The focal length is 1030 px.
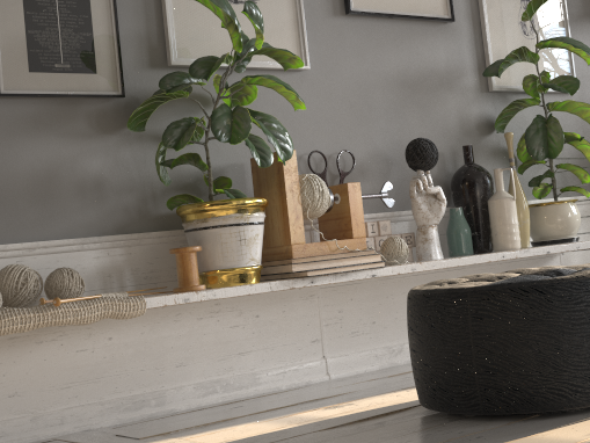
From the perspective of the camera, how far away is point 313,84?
3925 mm

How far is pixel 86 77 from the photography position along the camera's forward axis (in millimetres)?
3386

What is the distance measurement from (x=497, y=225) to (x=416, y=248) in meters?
0.37

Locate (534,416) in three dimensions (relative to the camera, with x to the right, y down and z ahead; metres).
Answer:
(0.60, 0.49, 2.53)

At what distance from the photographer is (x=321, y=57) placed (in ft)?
13.0

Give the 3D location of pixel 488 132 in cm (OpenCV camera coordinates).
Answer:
(85, -39, 444)

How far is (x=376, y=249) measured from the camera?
12.8 ft

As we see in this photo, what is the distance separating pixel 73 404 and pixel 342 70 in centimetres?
161

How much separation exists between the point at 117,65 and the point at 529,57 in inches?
72.4

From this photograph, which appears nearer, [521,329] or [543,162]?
[521,329]

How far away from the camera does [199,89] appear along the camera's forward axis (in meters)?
3.64

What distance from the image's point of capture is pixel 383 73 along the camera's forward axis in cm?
413

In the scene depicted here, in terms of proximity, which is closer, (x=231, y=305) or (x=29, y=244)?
(x=29, y=244)

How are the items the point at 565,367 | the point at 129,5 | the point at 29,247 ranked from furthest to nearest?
the point at 129,5 → the point at 29,247 → the point at 565,367

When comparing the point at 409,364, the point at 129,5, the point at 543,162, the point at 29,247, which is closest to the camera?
the point at 29,247

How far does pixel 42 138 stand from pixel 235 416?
106cm

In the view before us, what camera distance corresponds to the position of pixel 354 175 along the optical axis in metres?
3.99

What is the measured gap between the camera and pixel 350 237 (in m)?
3.65

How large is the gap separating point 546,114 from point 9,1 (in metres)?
2.27

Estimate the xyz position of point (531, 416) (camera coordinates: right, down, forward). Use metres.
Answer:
(0.59, 0.49, 2.53)

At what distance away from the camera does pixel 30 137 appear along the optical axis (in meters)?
3.29

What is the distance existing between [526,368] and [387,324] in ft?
5.12
